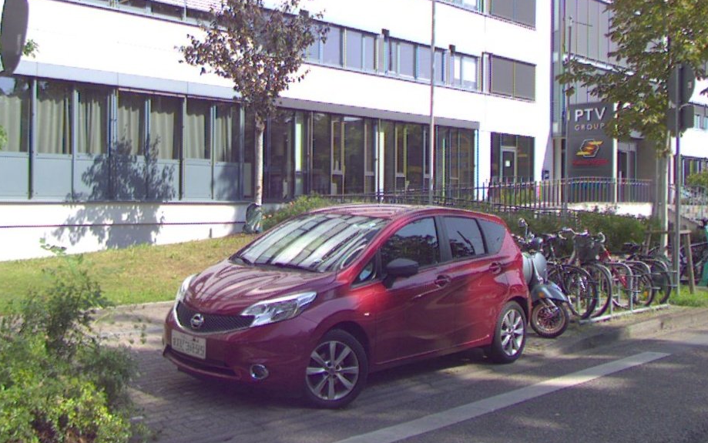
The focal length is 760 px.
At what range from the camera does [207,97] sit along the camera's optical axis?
62.6 feet

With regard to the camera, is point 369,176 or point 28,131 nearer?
point 28,131

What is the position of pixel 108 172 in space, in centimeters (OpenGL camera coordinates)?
(-564, 107, -1695)

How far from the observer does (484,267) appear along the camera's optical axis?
24.5 ft

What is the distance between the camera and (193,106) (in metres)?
19.0

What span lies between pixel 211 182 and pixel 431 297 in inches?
521

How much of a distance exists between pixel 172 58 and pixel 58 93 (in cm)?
307

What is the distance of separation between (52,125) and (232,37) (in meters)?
4.39

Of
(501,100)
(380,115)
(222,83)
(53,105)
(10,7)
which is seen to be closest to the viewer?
(10,7)

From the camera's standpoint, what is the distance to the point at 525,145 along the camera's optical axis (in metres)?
37.2

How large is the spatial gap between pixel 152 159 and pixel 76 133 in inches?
84.6

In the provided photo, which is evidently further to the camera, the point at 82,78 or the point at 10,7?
the point at 82,78

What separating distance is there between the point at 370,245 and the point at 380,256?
1.36 metres

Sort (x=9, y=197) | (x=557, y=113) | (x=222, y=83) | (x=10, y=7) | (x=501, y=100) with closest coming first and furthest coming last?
(x=10, y=7) < (x=9, y=197) < (x=222, y=83) < (x=501, y=100) < (x=557, y=113)

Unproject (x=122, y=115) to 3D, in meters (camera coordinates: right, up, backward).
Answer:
(-5.46, 2.40, -17.41)

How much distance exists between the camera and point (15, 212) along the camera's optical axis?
15.1 metres

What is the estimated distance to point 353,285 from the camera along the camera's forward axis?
6124 millimetres

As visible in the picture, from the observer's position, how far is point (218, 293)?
597 centimetres

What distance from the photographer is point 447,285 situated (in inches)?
278

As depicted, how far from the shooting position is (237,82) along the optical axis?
631 inches

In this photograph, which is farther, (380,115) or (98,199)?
(380,115)

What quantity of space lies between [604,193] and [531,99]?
20.2 feet

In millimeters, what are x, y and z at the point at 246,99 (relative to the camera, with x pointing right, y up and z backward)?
(-2296, 2513, -16077)
